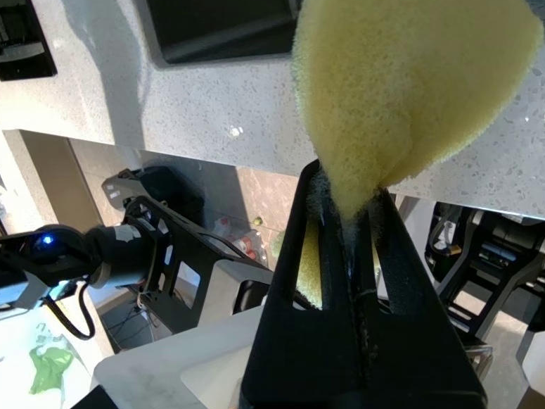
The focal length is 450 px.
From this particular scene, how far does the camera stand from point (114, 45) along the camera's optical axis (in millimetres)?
531

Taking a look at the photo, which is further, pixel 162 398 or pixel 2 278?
pixel 2 278

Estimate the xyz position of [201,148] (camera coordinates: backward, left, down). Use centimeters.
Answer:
(-48.8, 7.6, -6.0)

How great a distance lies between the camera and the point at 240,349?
16.74 inches

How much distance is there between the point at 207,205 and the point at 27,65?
158.7 centimetres

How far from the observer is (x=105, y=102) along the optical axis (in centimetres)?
61.3

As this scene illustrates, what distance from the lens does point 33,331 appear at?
169.4 centimetres

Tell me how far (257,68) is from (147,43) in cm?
17.8

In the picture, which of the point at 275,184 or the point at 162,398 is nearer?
the point at 162,398

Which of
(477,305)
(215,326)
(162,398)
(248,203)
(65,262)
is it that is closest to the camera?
(162,398)

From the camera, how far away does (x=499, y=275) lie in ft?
3.154

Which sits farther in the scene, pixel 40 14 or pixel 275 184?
pixel 275 184

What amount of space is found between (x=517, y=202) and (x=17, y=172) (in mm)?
1218

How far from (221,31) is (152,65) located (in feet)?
0.337

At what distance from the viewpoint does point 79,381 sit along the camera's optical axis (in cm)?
164.7

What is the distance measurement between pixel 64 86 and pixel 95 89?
0.373 ft

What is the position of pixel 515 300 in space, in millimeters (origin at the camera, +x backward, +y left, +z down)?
(-1121, -618, 246)

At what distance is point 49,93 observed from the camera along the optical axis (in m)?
0.758

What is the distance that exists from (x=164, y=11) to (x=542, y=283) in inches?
40.83

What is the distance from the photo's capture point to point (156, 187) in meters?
2.413

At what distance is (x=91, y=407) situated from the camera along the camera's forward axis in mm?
323

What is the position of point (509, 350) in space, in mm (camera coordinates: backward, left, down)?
(-1197, -644, 396)

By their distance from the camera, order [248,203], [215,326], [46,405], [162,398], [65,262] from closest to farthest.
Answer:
[162,398] → [215,326] → [65,262] → [46,405] → [248,203]
